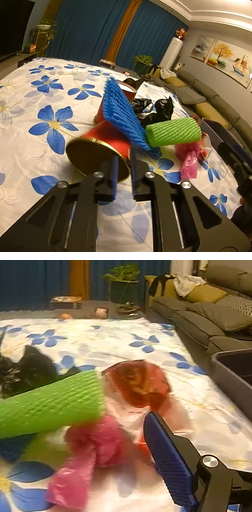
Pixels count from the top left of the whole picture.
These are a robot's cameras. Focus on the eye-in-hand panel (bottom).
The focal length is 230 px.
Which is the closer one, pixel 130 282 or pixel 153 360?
pixel 153 360

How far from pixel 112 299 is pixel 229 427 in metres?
1.271

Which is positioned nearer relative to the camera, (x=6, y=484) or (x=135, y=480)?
(x=6, y=484)

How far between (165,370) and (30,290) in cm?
306.7

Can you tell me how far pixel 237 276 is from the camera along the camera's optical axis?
2.106 meters

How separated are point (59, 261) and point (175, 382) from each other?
10.007 feet

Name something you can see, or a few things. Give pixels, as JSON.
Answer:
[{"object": "green net", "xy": [45, 407]}]

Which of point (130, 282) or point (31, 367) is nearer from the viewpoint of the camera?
point (31, 367)

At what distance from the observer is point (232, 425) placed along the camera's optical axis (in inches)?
12.25

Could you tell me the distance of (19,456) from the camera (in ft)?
0.707

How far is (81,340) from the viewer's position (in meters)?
0.507

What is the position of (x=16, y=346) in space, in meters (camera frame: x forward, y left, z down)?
(0.445, 0.236, -0.085)

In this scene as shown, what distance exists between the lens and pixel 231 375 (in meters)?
0.353

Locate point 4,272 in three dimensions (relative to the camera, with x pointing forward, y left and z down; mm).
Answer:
(2563, 1650, -1600)

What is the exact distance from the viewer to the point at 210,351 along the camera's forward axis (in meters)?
1.566

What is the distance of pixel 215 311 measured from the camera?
5.985ft

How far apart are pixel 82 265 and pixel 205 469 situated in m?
3.317

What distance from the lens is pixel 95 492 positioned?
0.201 m
